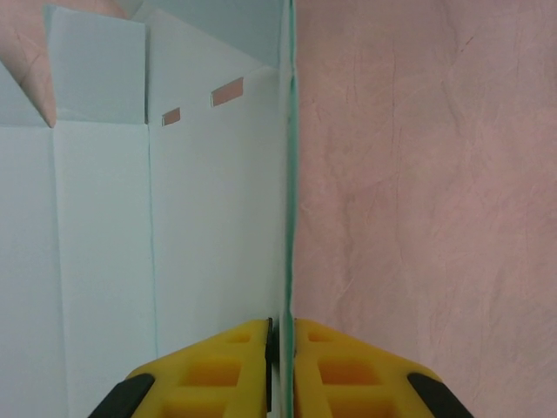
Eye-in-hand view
[INFO] side offset from the fingertips to the paper box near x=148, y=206: left by 0.063 m
